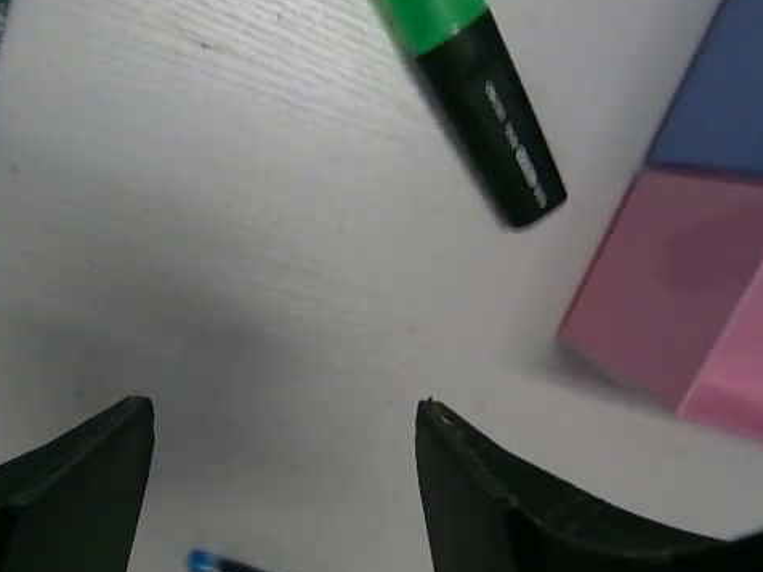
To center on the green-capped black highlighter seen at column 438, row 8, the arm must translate right.
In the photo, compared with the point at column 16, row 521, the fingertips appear higher.
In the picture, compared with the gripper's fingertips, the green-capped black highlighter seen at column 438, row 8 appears higher.
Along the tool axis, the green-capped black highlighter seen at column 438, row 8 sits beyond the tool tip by 118 mm.
